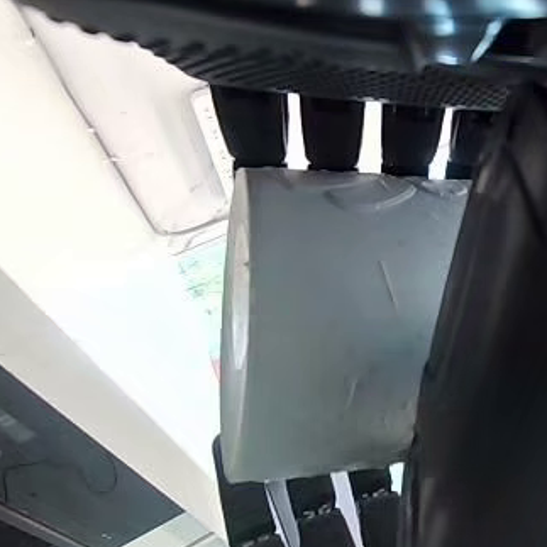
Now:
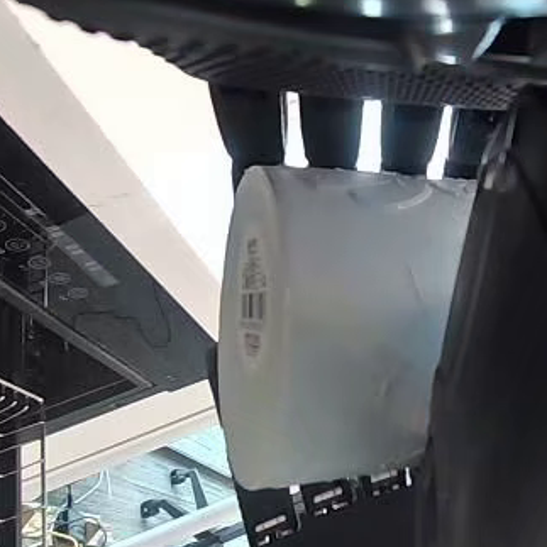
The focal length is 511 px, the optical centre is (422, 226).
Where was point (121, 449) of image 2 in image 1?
out of view
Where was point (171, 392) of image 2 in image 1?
out of view
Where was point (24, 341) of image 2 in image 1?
out of view
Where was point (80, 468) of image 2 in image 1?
out of view
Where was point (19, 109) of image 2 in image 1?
out of view
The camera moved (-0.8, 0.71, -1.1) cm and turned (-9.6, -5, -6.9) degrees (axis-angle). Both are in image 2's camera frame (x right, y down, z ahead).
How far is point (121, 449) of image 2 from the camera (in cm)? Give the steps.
In image 1: out of view, so can't triangulate
Depth: about 75.0 cm
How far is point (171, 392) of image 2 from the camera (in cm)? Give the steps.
In image 1: out of view, so can't triangulate
Depth: about 66.3 cm
